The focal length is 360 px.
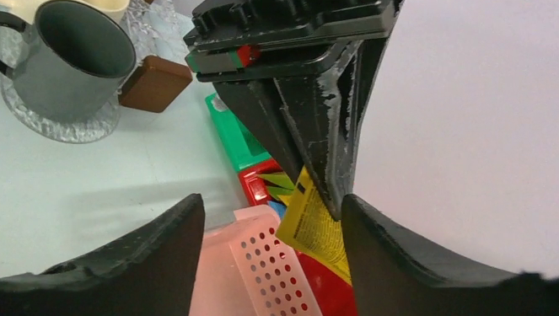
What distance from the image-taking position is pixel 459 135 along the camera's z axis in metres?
0.60

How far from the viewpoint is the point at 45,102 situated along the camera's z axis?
13.16 inches

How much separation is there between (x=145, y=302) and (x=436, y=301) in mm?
60

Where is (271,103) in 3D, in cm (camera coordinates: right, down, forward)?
(-0.3, -2.1, 13.8)

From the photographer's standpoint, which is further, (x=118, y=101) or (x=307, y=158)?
(x=118, y=101)

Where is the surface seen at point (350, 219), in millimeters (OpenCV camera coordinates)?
(25, 22, 129)

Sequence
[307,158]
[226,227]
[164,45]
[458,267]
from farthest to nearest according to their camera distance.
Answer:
[164,45] → [226,227] → [307,158] → [458,267]

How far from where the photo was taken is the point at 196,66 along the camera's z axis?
140 millimetres

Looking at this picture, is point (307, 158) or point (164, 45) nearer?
point (307, 158)

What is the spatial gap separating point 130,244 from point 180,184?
0.36 meters

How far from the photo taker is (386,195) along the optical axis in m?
0.68

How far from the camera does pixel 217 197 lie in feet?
1.57

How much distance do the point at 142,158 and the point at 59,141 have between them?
3.50 inches

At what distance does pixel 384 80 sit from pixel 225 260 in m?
0.46

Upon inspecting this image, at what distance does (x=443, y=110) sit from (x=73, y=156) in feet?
1.84

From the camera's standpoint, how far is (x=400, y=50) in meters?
0.68

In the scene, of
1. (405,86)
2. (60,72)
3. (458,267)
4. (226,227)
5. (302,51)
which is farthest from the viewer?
(405,86)

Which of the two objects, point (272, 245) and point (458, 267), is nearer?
point (458, 267)

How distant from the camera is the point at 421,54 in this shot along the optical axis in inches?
25.64

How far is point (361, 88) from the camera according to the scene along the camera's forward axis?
160 millimetres

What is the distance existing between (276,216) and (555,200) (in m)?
0.41

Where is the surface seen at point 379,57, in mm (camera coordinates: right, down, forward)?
(43, -43, 156)

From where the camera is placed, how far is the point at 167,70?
0.41 m
